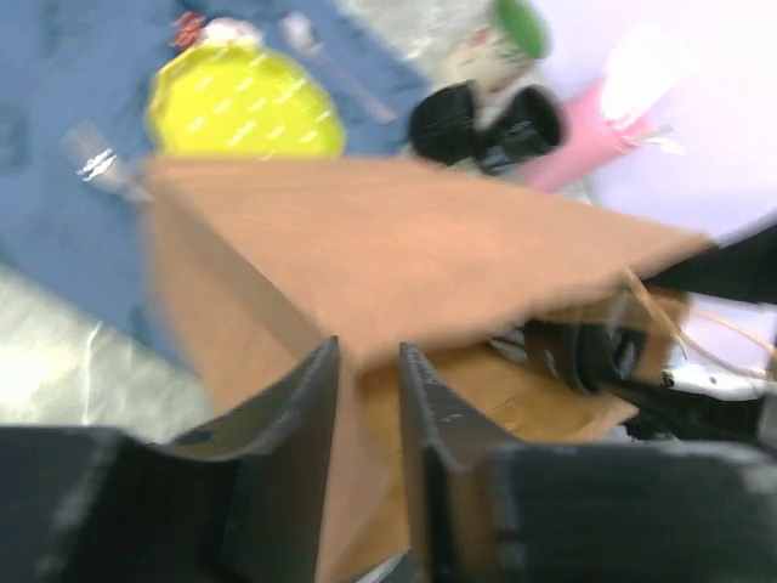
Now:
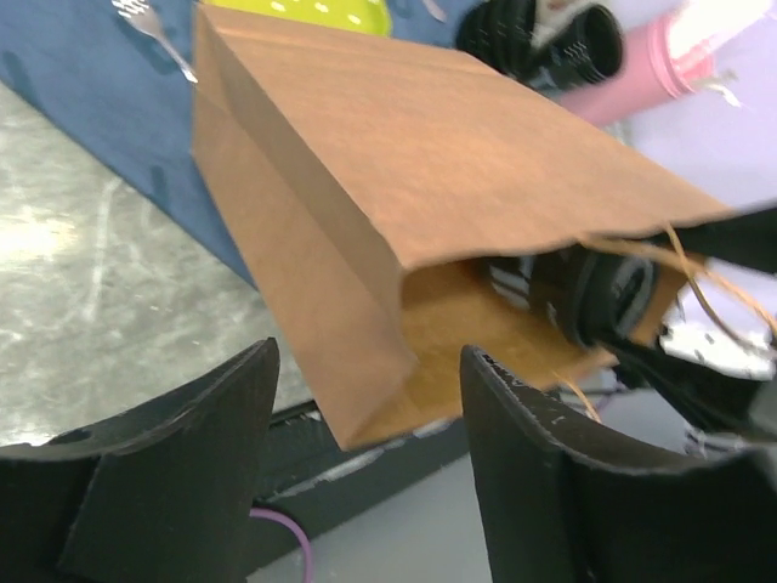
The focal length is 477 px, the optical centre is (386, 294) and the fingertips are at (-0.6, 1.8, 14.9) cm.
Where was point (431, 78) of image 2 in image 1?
[375, 180]
